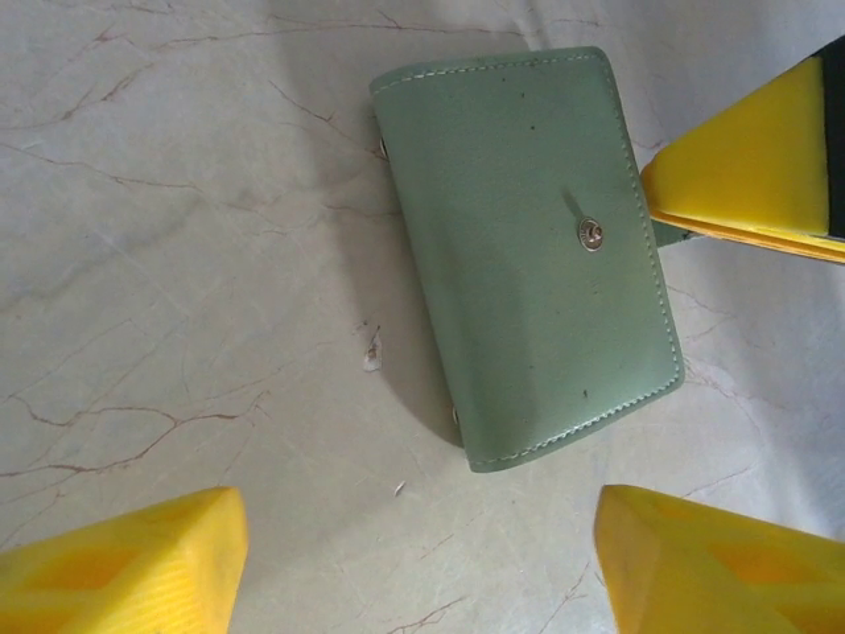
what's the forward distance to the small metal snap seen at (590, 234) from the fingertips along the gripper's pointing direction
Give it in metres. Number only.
0.070
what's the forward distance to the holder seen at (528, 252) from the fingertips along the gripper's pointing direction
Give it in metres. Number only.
0.061
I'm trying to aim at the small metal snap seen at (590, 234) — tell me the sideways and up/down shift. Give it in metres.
0.048 to the right, then 0.031 up
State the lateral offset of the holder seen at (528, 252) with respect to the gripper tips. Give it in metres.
0.029 to the right
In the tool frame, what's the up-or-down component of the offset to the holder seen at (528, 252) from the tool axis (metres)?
0.029 up
